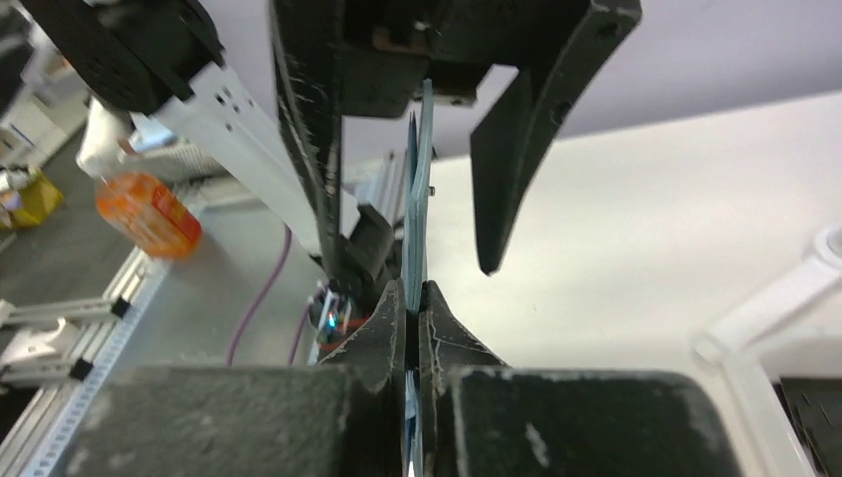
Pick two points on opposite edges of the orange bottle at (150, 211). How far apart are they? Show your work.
True size ≈ 9.9 cm
Edge pixels: (130, 237), (168, 189)
Apparent size = √((168 - 130)² + (237 - 189)²) = 61 px
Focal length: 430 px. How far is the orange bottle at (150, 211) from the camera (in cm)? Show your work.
Distance = focal length · true size / apparent size = 430 · 9.9 / 61 = 69.8 cm
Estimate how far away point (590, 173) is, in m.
0.605
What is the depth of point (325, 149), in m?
0.155
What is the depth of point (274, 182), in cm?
39.5
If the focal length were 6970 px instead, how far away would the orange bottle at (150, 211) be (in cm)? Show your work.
Distance = focal length · true size / apparent size = 6970 · 9.9 / 61 = 1131.2 cm
